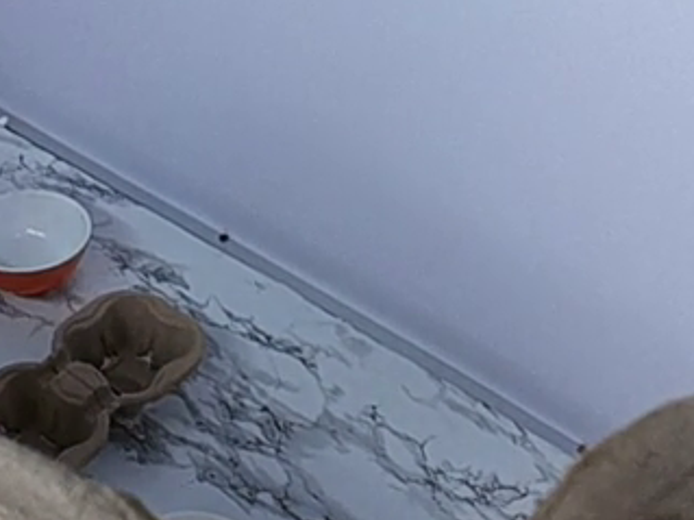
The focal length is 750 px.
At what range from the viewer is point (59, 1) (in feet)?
2.487

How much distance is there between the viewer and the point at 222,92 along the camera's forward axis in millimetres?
699

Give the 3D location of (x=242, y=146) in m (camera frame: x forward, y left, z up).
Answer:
(0.716, 0.100, 0.110)

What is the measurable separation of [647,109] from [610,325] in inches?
7.24

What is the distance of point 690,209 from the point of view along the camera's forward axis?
0.518m

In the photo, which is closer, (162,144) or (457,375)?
(457,375)

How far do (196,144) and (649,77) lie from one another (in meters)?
0.442

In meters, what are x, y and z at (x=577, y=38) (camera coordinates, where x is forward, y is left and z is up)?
(0.510, -0.165, 0.162)

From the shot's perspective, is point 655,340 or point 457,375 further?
point 457,375

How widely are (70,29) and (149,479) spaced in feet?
1.683

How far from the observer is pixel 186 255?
719mm

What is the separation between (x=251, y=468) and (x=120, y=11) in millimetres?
476

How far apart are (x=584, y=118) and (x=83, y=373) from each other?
410 mm

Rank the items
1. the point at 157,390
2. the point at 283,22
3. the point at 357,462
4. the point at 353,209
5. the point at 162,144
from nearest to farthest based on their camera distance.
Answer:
the point at 157,390 → the point at 357,462 → the point at 283,22 → the point at 353,209 → the point at 162,144

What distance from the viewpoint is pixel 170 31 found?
0.697 meters

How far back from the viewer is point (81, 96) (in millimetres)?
803

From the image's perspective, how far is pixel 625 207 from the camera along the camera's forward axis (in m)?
0.546

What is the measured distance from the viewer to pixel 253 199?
737 mm

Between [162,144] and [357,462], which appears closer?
[357,462]

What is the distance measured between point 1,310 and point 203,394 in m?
0.200

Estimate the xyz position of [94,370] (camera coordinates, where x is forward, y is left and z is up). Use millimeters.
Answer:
(521, 184, -79)

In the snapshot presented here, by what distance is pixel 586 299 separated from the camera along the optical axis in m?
0.596

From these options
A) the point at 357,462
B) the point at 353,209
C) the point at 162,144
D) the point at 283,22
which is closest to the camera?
the point at 357,462
